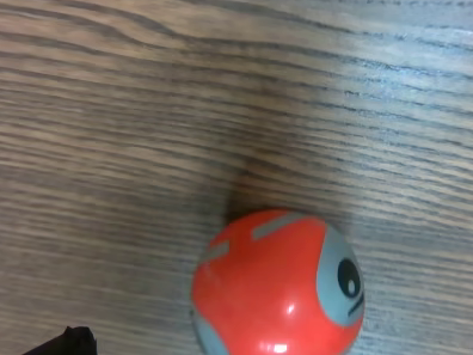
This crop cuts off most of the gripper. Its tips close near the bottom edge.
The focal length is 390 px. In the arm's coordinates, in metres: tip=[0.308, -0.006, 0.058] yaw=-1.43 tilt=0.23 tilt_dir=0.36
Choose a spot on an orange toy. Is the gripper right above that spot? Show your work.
Orange toy: at (277, 292)
Spot straight below the gripper: (287, 326)
Error right in the image ≈ -0.003 m
Error up in the image ≈ 0.008 m
Image right, in the arm's axes = (cos(yaw), sin(yaw)) = (cos(-1.43), sin(-1.43)) = (0.140, -0.990)
Image up, in the arm's axes = (-sin(yaw), cos(yaw)) = (0.990, 0.140)
Move = error right × image right + error up × image up = -0.003 × (0.140, -0.990) + 0.008 × (0.990, 0.140) = (0.007, 0.004) m
Goal = tip + move = (0.308, -0.006) + (0.007, 0.004) = (0.315, -0.002) m
Length of the move = √(0.007² + 0.004²) = 0.008 m
Lined up (within 0.02 m)? 0.008 < 0.02, so yes
